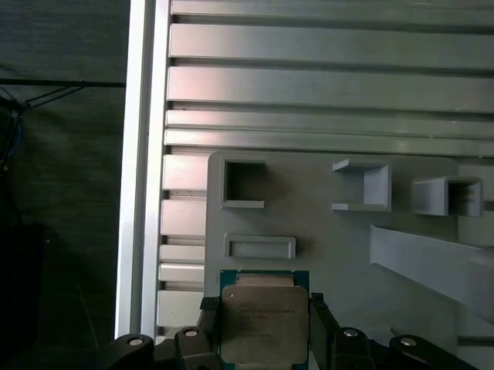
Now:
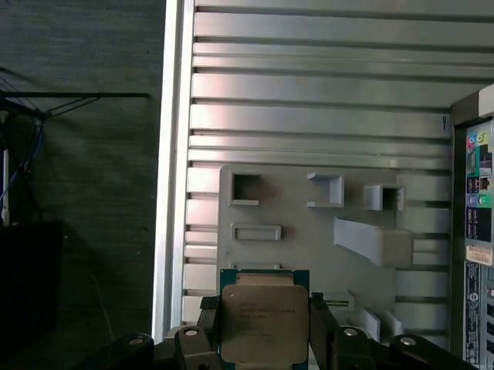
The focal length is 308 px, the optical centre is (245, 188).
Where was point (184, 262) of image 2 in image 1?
[159, 288]
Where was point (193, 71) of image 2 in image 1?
[171, 20]
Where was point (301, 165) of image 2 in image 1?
[323, 151]
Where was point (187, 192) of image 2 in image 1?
[162, 189]
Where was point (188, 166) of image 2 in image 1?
[165, 152]
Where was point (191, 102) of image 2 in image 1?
[169, 65]
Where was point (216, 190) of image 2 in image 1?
[203, 187]
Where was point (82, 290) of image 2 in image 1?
[66, 300]
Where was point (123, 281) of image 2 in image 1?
[111, 290]
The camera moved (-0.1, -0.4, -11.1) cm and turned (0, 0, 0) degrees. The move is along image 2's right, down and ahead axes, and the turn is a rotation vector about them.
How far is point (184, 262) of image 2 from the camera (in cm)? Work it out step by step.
Same point in image 1: (159, 288)
Lens distortion: small
Corrected for the turn = (159, 288) rotated by (0, 0, 0) degrees = (159, 288)
Disparity in y = 288 − 262 = 26 px
Pixels from centre = 288 − 188 = 100 px
Depth = (focal length × move down − pixels from centre × move ahead) / disparity = (308 × (-0.4) − 100 × (-11.1)) / 26 = (-123.2 − (-1110)) / 26 = 986.8 / 26 = 38.0 cm
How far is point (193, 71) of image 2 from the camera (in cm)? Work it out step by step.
Same point in image 1: (171, 20)
Lens distortion: small
Corrected for the turn = (171, 20) rotated by (0, 0, 0) degrees = (171, 20)
Disparity in y = 20 − 71 = -51 px
Pixels from centre = 20 − 188 = -168 px
Depth = (focal length × move down − pixels from centre × move ahead) / disparity = (308 × (-0.4) − (-168) × (-11.1)) / (-51) = (-123.2 − 1864.8) / (-51) = -1988 / (-51) = 39.0 cm
